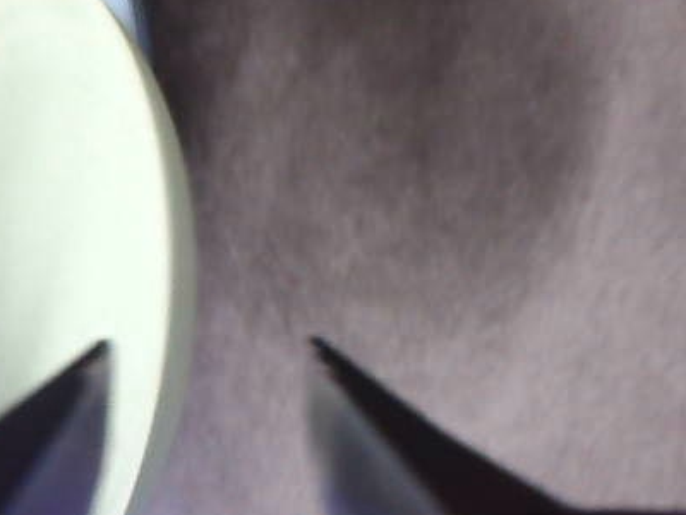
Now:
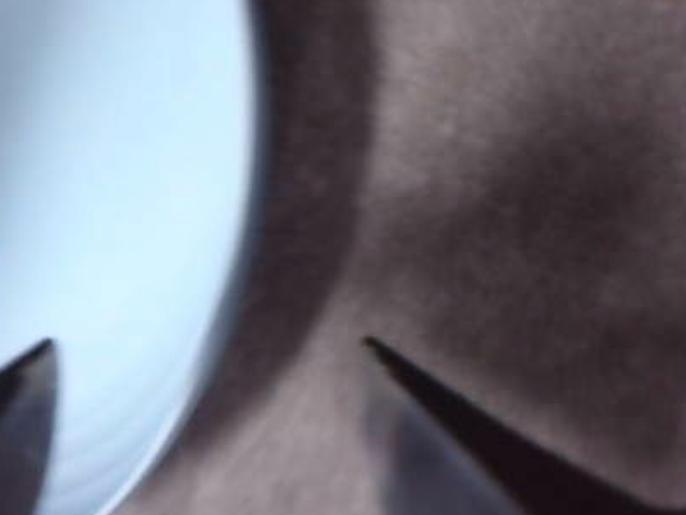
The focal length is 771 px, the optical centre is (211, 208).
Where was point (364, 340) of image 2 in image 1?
on the gripper
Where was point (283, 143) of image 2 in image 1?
[162, 47]
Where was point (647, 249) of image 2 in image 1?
[300, 40]
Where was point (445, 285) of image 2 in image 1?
[234, 85]
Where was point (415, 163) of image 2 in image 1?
[215, 36]
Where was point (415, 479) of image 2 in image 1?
on the gripper
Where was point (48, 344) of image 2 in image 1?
on the gripper
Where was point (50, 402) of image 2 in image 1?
on the gripper
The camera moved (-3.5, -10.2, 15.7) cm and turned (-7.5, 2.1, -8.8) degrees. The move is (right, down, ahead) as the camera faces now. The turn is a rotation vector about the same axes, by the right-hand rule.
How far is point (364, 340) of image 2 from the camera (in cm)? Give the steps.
Match in image 1: it moves with the camera, so can't triangulate
Estimated depth ≈ 13.1 cm
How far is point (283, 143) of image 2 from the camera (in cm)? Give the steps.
Match in image 1: (162, 47)
Lens distortion: small
With the camera's turn undone = (162, 47) rotated by (7.5, -2.1, 8.8) degrees = (165, -70)
Shift in y = -70 - 143 = -213 px
Pixels from centre = -70 - 208 = -278 px
Depth = (focal length · move down - pixels from centre · move ahead) / shift = (771 · (-10.2) - (-278) · 15.7) / (-213) = (-7864.2 - (-4364.6)) / (-213) = -3499.6 / (-213) = 16.4 cm
